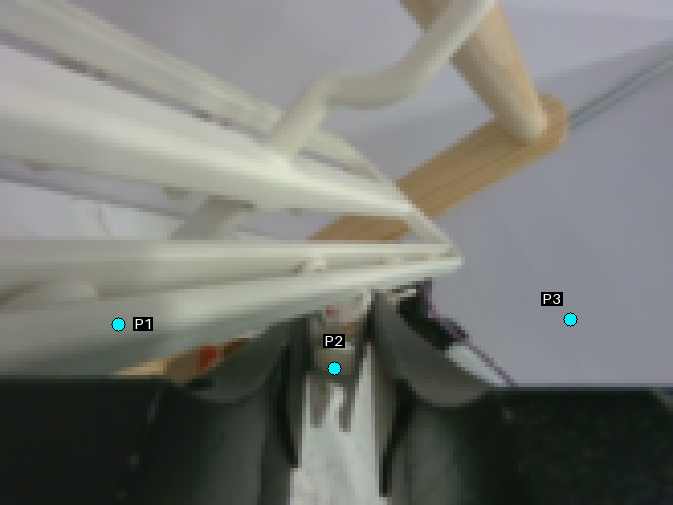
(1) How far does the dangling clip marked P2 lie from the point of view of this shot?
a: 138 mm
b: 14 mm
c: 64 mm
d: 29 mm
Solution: a
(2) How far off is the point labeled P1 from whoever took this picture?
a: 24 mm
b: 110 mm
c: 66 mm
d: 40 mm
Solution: c
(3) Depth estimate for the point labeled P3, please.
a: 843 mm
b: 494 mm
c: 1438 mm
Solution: a
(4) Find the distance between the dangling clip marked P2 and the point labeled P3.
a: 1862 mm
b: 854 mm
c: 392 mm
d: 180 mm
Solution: b
